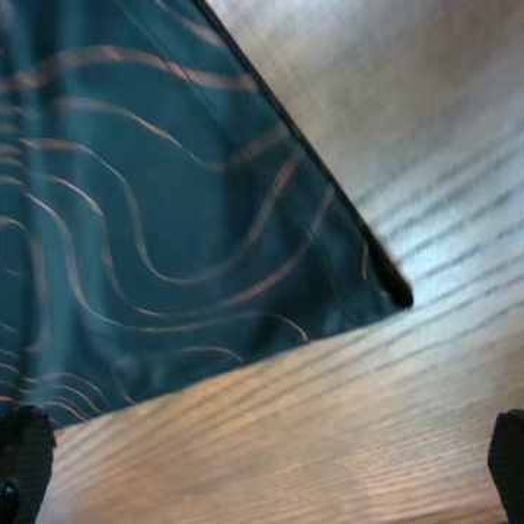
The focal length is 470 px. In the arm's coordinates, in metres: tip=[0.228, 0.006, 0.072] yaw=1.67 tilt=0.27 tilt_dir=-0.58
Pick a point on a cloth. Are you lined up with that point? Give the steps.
Cloth: at (89, 233)
Spot straight below the gripper: (314, 219)
Offset right in the image: about -0.087 m
Offset up in the image: about -0.016 m
Image right, in the arm's axes = (cos(yaw), sin(yaw)) = (cos(1.67), sin(1.67)) = (-0.099, 0.995)
Image up, in the arm's axes = (-sin(yaw), cos(yaw)) = (-0.995, -0.099)
Move = offset right * image right + offset up * image up = -0.087 * (-0.099, 0.995) + (-0.016) * (-0.995, -0.099) = (0.025, -0.085) m
Target = tip + move = (0.228, 0.006) + (0.025, -0.085) = (0.253, -0.079) m
Length of the move = sqrt(0.025^2 + (-0.085)^2) = 0.089 m
Lined up (within 0.02 m)? 0.089 >= 0.02, so no
